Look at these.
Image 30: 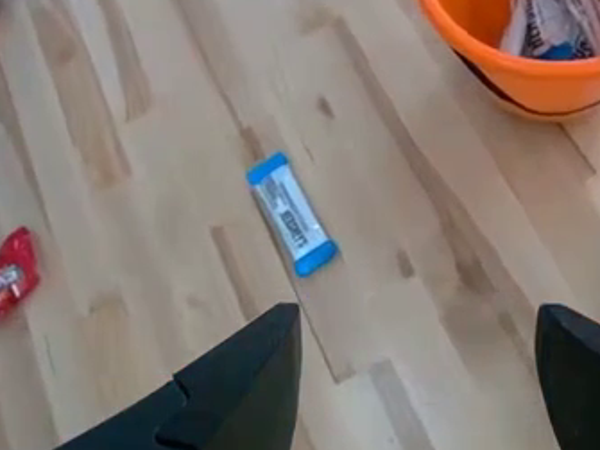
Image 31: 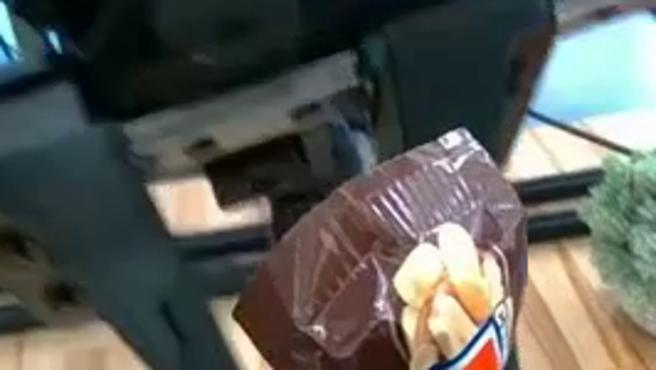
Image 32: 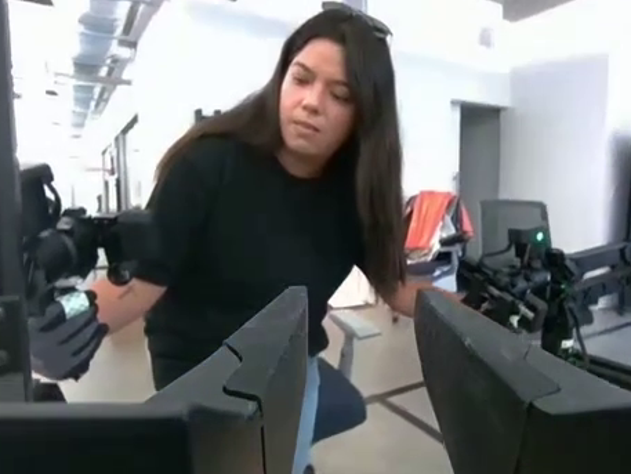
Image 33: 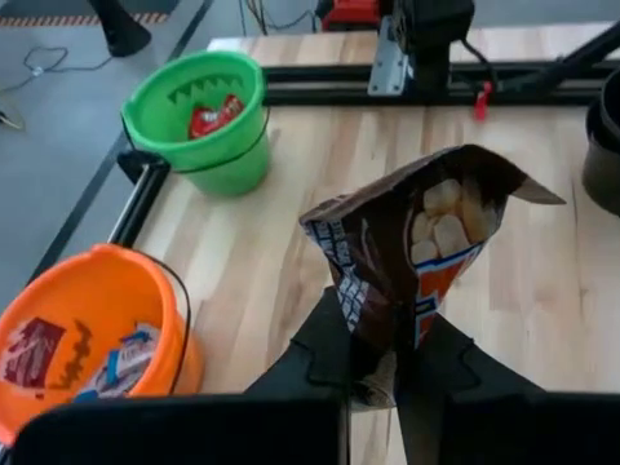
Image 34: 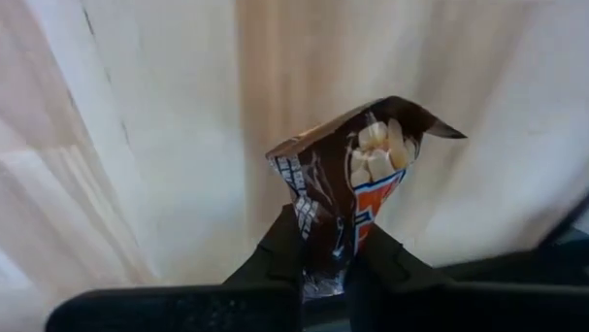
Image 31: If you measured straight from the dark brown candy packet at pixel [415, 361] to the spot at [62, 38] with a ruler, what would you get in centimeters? 8.5 centimetres.
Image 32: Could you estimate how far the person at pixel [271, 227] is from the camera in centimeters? 75.4 centimetres.
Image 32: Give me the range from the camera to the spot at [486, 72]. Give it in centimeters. 432.4 centimetres.
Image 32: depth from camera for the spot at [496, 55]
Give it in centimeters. 433.1 centimetres.
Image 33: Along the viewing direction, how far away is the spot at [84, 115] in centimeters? 221.7 centimetres.
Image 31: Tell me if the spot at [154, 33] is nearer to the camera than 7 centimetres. Nope.
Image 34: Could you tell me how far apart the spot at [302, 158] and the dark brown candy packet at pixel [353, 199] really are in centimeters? 1.3 centimetres.
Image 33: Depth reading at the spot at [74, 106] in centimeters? 227.8 centimetres.
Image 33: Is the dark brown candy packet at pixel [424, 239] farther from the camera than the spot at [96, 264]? Nope.
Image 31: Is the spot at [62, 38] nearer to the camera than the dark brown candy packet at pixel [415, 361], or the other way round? The dark brown candy packet at pixel [415, 361].
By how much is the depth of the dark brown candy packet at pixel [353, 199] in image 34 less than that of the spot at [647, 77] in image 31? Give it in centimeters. 262.7 centimetres.
